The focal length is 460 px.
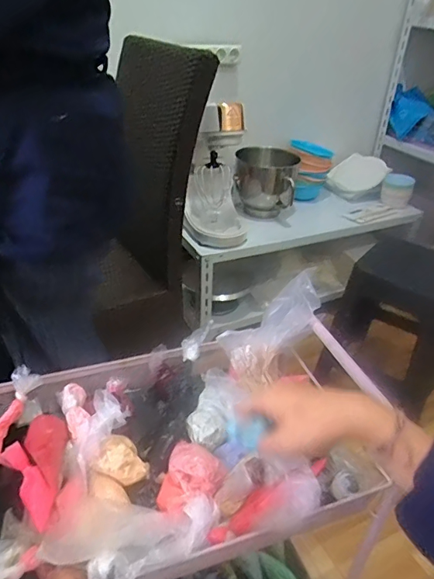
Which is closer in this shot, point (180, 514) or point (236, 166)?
point (180, 514)

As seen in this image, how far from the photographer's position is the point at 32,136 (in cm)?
62.8

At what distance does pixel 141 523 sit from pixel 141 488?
83mm

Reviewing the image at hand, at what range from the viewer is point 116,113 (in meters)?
0.732

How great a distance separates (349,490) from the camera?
452 millimetres

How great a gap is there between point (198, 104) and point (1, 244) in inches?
20.87

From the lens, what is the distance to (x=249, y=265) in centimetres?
172.4

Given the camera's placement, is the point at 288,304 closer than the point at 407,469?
No

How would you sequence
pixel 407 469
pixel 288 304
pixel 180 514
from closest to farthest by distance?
1. pixel 407 469
2. pixel 180 514
3. pixel 288 304

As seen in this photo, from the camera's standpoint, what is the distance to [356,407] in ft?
1.183

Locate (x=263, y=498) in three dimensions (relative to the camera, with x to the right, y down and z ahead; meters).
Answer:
(0.046, 0.204, 0.445)

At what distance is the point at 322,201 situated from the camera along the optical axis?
5.760ft

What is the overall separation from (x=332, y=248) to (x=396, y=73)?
0.743m

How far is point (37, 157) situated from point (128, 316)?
20.80 inches

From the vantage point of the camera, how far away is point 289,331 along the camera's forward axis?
1.955ft

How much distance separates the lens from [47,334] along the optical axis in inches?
32.66

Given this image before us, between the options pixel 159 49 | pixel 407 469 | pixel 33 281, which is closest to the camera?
pixel 407 469

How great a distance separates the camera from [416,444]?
0.349 metres

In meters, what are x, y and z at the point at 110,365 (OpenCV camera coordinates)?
(-0.139, 0.099, 0.593)

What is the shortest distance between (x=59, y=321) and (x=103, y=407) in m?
0.379

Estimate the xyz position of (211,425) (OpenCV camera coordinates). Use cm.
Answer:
(-0.7, 15.9, 53.4)

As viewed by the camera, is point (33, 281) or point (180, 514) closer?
point (180, 514)

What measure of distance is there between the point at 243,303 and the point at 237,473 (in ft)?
4.219
